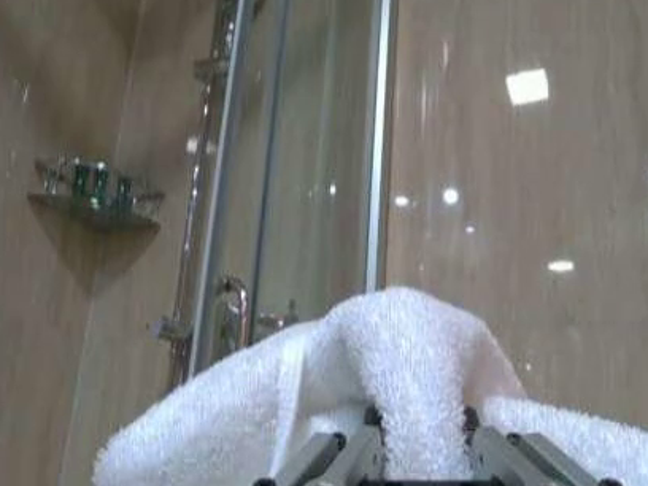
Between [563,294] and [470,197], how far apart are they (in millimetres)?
258

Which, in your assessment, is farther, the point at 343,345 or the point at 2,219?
the point at 2,219

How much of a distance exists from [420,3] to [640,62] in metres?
0.542

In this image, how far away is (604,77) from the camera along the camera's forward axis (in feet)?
3.415

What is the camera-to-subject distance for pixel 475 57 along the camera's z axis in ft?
3.920

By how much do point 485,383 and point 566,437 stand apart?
0.041 meters

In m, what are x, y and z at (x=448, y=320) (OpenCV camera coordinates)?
(0.055, 0.025, 0.222)

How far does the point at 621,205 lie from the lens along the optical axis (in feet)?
3.177

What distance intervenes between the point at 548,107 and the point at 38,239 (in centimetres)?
133.3

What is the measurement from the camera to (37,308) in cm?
147.7

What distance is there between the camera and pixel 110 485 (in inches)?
8.37

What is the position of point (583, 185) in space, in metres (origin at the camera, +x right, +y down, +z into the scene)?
(0.540, -0.093, 1.013)

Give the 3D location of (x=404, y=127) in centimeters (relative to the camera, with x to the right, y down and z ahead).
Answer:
(19.8, -21.4, 124.5)

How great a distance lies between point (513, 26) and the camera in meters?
1.168

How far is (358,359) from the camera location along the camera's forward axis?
0.219m

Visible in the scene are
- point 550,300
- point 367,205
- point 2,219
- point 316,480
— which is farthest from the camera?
point 2,219

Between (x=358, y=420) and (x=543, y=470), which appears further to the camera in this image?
(x=358, y=420)

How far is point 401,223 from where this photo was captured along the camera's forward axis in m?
1.191

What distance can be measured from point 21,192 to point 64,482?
58.8 cm

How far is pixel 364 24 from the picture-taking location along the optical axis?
1351 mm

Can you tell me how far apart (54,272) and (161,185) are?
330 millimetres

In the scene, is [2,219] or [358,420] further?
[2,219]

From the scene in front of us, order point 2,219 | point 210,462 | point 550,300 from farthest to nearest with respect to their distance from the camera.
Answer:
1. point 2,219
2. point 550,300
3. point 210,462
